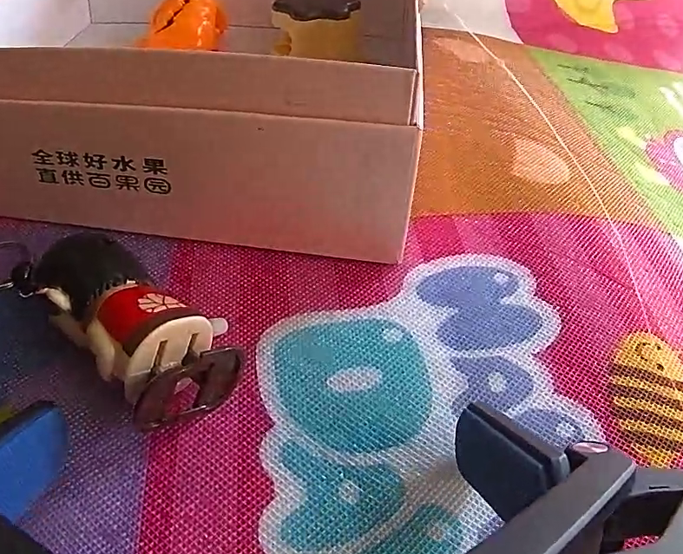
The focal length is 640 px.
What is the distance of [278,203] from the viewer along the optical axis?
202mm

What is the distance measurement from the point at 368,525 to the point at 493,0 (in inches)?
15.26

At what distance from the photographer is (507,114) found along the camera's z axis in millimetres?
303

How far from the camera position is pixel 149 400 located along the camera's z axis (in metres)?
0.15

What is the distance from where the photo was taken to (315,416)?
0.17m

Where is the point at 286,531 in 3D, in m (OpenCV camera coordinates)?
(-0.012, 0.060, 0.143)

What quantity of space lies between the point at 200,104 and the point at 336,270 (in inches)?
2.72

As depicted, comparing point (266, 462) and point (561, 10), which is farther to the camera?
point (561, 10)

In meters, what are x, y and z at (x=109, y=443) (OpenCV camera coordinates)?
(-0.059, 0.044, 0.157)

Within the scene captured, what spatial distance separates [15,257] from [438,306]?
144 mm

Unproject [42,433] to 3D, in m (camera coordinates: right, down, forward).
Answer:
(-0.058, 0.031, 0.114)

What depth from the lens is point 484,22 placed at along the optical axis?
1.365 feet

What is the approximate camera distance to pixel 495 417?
0.13m

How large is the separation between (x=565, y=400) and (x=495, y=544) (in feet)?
0.38

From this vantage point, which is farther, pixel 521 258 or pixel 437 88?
pixel 437 88

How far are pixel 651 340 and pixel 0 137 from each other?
226 millimetres

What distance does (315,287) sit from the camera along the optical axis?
20.6 cm

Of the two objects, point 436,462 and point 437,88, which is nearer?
point 436,462

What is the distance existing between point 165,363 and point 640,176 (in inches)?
10.03

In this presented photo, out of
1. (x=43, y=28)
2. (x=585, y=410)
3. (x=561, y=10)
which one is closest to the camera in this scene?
(x=585, y=410)

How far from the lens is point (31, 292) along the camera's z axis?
0.18 meters

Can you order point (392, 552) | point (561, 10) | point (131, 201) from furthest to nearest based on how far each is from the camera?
point (561, 10) → point (131, 201) → point (392, 552)

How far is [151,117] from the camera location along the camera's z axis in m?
0.18
